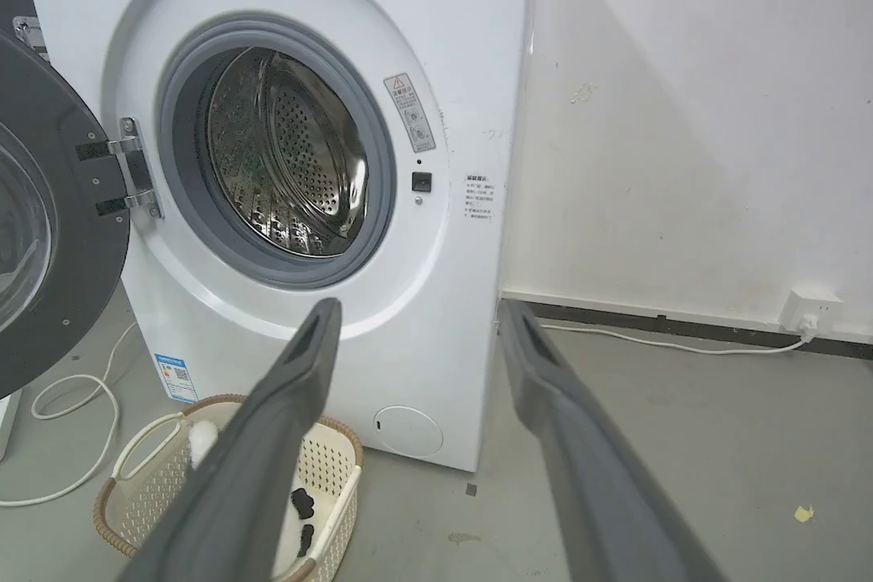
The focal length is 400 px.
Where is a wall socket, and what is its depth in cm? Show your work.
Pixel: (811, 301)
Endpoints: (785, 305), (837, 318)
Span in the image = √((837 - 785)² + (318 - 305)²) = 54 px
Actual span ≈ 11.2 cm
Distance from the camera = focal length × actual span / span in the image = 400 × 11.2 / 54 = 83.0 cm
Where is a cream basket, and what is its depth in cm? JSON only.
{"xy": [137, 494], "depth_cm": 50.7}
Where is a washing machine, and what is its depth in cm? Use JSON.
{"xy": [255, 144], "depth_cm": 68.5}
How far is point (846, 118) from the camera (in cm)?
69.0
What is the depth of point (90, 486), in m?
0.630
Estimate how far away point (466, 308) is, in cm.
48.1
